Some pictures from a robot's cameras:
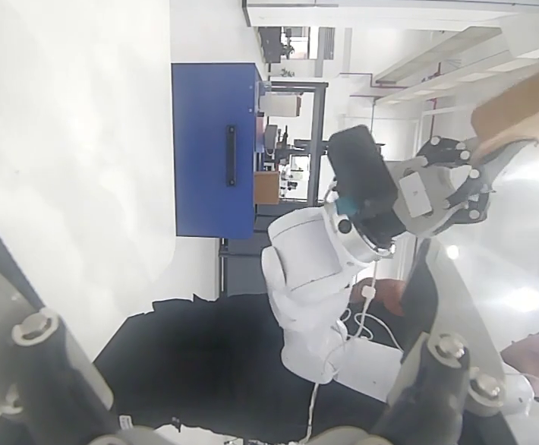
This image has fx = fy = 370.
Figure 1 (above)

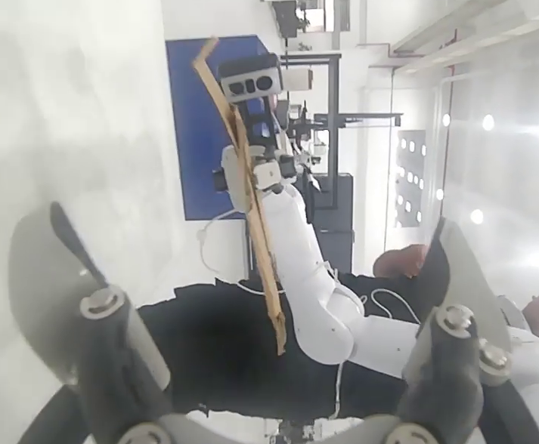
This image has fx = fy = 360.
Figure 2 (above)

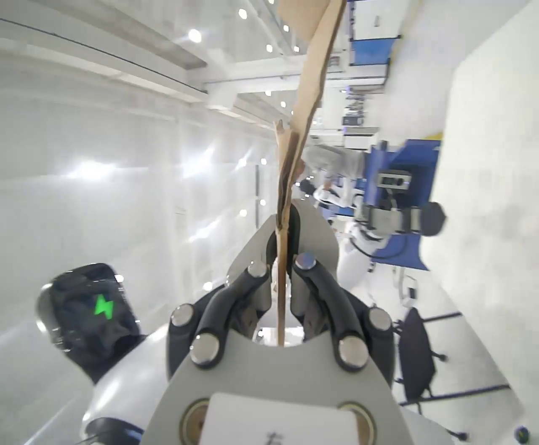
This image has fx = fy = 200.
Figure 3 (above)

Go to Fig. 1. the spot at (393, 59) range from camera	807.4 centimeters
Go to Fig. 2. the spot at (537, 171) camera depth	623.0 centimeters
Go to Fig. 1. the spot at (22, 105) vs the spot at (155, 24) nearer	the spot at (22, 105)
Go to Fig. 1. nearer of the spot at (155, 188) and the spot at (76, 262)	the spot at (76, 262)
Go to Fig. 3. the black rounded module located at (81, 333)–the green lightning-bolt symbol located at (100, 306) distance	6.1 centimeters
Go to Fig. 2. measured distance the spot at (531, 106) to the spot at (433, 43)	270.0 centimeters
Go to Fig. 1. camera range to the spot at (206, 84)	78.6 centimeters
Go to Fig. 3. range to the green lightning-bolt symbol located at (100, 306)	41.9 centimeters
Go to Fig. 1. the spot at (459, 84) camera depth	759.4 centimeters
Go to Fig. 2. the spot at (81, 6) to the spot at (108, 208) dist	22.6 centimeters
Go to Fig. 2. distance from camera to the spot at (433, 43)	780.2 centimeters
